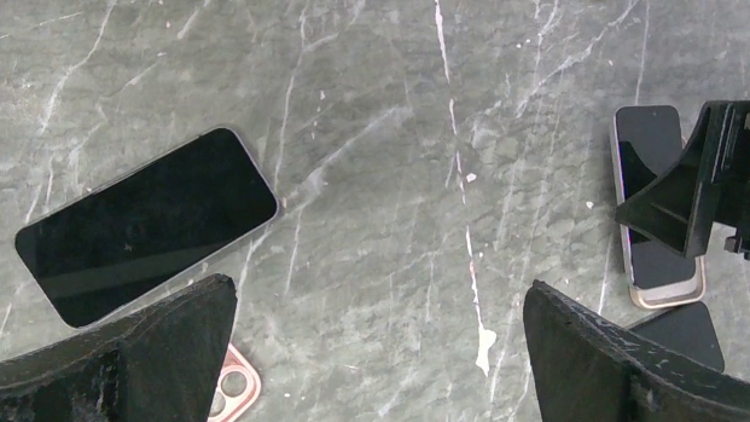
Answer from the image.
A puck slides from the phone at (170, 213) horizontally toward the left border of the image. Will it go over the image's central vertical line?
no
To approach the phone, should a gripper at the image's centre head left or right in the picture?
left
